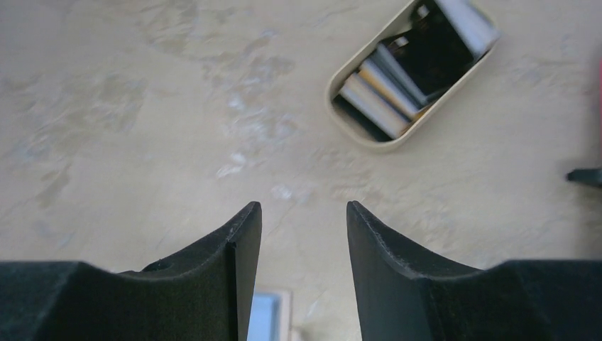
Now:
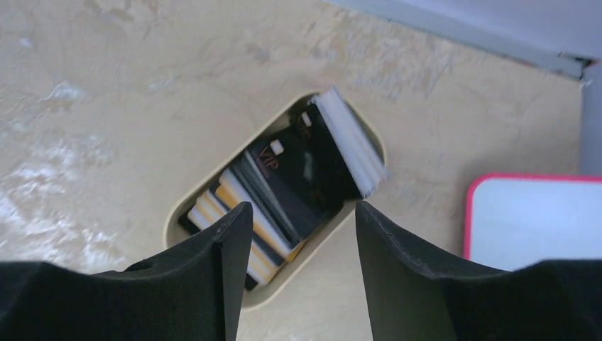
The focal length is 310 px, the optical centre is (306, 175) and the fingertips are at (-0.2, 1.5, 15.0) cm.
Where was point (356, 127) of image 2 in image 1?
[464, 6]
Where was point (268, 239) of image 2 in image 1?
[400, 104]
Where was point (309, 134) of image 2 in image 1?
[427, 26]
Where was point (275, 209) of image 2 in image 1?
[405, 82]
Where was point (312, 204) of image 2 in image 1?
[432, 79]
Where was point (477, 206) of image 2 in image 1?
out of view
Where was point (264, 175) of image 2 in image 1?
[395, 57]
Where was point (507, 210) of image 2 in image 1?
out of view
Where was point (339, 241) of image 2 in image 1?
[458, 112]
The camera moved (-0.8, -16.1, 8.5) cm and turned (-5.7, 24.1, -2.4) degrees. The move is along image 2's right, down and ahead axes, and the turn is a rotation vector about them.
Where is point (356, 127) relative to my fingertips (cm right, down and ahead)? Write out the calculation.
In image 1: (464, 6)
Lens distortion: small
Corrected for the turn = (464, 6) rotated by (5.7, -24.1, 2.4) degrees = (333, -10)
Disparity in y = -10 - 127 = -137 px
Pixels from centre = -10 - 175 = -185 px
Depth = (focal length * move down - pixels from centre * move ahead) / disparity = (310 * (-16.1) - (-185) * 8.5) / (-137) = (-4991 - (-1572.5)) / (-137) = -3418.5 / (-137) = 25.0 cm
Right of the camera = (x - centre x) * depth / focal length = (356 - 306) * 25.0 / 310 = 4.0 cm
Down from the camera = (y - centre y) * depth / focal length = (127 - 175) * 25.0 / 310 = -3.9 cm
From the fingertips = (right, down, depth) - fingertips = (4.0, -3.9, 25.0) - (-0.2, 1.5, 15.0) = (4.2, -5.4, 10.0) cm
Between the fingers? no
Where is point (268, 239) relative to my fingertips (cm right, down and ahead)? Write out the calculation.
In image 1: (400, 104)
Lens distortion: small
Corrected for the turn = (400, 104) rotated by (5.7, -24.1, 2.4) degrees = (271, 75)
Disparity in y = 75 - 239 = -164 px
Pixels from centre = 75 - 175 = -100 px
Depth = (focal length * move down - pixels from centre * move ahead) / disparity = (310 * (-16.1) - (-100) * 8.5) / (-164) = (-4991 - (-850)) / (-164) = -4141 / (-164) = 25.2 cm
Right of the camera = (x - centre x) * depth / focal length = (268 - 306) * 25.2 / 310 = -3.1 cm
Down from the camera = (y - centre y) * depth / focal length = (239 - 175) * 25.2 / 310 = 5.2 cm
From the fingertips = (right, down, depth) - fingertips = (-3.1, 5.2, 25.2) - (-0.2, 1.5, 15.0) = (-2.9, 3.7, 10.2) cm
Between the fingers? no
